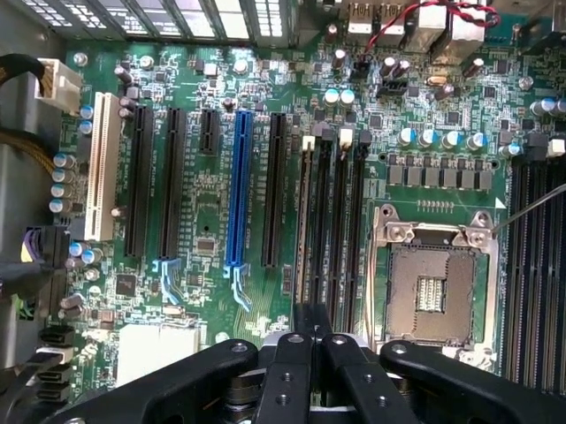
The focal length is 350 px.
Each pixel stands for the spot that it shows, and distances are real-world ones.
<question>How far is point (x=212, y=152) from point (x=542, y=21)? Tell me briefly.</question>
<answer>Around 19.6 cm.</answer>
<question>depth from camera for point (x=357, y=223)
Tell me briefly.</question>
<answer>20.4 cm.</answer>
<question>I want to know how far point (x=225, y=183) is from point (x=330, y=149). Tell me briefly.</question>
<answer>Looks like 6.6 cm.</answer>
